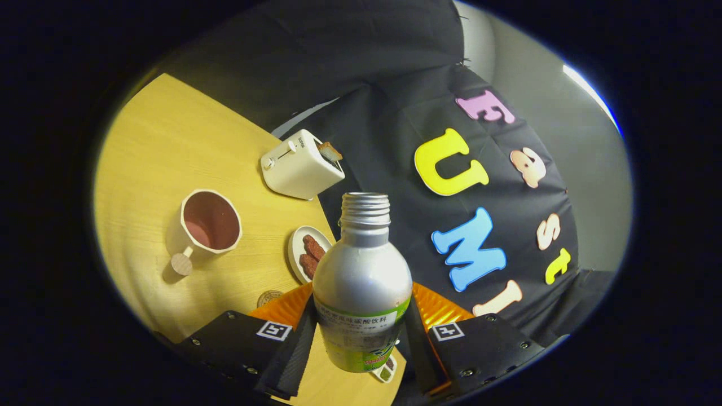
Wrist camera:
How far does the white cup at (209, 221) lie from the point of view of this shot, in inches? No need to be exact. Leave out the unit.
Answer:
7
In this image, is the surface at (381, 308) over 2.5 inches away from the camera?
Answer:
yep
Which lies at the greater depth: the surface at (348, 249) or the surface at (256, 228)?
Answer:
surface at (256, 228)
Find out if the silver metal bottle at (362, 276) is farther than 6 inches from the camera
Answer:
nope
